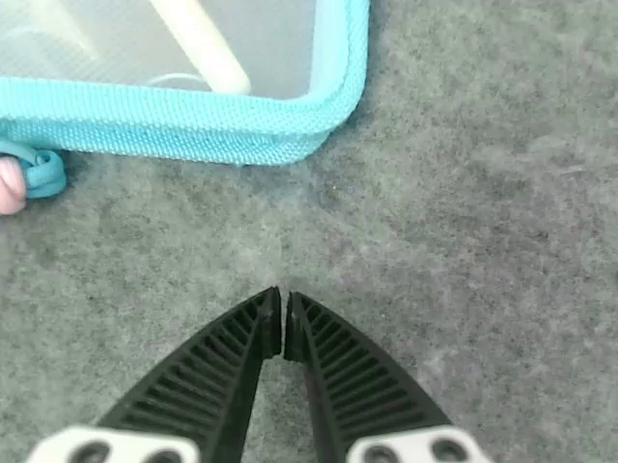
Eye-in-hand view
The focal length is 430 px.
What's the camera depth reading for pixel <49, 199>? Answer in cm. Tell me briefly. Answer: Estimated at 13.5 centimetres.
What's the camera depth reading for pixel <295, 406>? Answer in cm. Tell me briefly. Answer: Estimated at 13.3 centimetres.
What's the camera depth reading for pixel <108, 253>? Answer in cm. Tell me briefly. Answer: Estimated at 13.4 centimetres.
